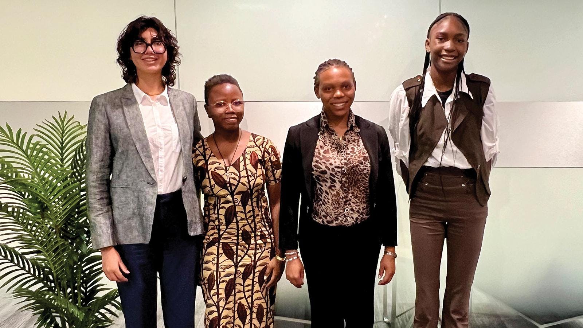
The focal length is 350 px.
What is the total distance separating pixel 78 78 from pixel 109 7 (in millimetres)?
525

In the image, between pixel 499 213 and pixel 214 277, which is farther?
pixel 499 213

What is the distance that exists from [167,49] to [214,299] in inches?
44.9

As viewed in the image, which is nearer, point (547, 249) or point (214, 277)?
point (214, 277)

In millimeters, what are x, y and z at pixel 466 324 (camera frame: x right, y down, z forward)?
(853, 782, 1726)

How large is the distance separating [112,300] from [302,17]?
207cm

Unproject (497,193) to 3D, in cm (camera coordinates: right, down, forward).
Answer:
(150, 22, 257)

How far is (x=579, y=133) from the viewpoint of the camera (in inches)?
96.8

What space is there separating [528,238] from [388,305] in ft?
3.87

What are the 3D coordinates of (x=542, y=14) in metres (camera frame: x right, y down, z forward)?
(1.70, -1.02, 2.40)

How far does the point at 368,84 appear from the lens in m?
2.43

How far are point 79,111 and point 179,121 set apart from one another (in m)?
1.33

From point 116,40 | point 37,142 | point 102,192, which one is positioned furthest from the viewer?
point 116,40

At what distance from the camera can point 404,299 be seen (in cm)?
258

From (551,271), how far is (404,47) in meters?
2.02

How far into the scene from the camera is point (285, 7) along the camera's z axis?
2.36 meters

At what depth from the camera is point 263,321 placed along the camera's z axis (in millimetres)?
1641

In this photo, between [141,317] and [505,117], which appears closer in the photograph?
[141,317]

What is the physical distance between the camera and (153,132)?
1494mm

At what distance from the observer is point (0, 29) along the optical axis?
2391mm

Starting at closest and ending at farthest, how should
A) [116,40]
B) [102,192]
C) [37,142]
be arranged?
1. [102,192]
2. [37,142]
3. [116,40]

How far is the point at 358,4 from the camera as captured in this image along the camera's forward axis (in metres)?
2.36

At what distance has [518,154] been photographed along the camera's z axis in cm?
246
